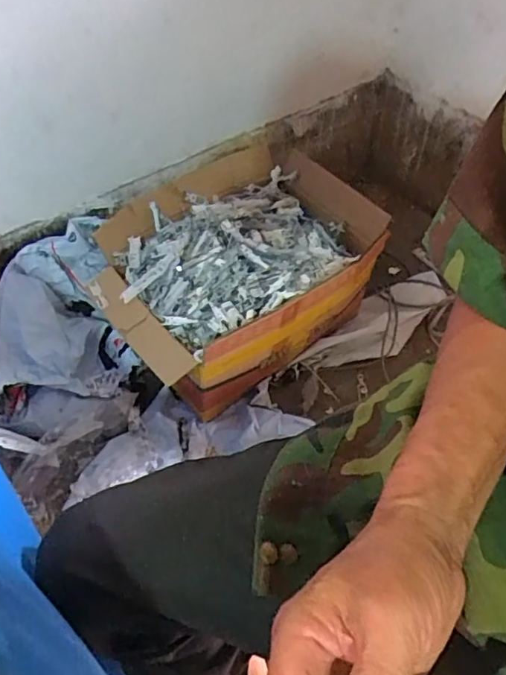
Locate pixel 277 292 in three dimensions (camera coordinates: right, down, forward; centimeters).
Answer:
(4.1, -7.6, 94.3)

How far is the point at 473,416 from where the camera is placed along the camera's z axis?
320mm

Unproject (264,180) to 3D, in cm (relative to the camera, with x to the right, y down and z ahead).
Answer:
(2.3, -31.9, 113.5)

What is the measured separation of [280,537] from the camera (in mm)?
421

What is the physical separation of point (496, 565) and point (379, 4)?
1232 millimetres

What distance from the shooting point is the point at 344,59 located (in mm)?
1295

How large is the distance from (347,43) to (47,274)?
846 mm

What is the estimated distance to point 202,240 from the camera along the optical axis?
990 mm

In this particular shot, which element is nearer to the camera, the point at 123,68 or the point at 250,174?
the point at 123,68

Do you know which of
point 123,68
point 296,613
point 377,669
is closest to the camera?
point 377,669

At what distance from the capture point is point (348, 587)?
0.256 metres

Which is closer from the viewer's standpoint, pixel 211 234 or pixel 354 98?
pixel 211 234

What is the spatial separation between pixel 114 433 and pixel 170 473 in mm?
548

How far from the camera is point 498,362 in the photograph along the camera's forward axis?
1.106ft

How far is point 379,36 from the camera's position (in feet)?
4.084

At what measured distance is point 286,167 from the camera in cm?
112.2

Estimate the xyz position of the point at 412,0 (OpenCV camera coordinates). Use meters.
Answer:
(0.345, -0.728, 1.205)

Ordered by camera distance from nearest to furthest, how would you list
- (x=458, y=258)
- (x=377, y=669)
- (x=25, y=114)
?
(x=377, y=669), (x=458, y=258), (x=25, y=114)

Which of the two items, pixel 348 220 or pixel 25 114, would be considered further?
pixel 348 220

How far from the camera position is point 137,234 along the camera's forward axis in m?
1.040

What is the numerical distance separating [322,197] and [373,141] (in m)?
0.382

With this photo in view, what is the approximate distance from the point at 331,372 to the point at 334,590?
2.856 ft

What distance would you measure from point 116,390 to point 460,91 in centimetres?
94.8
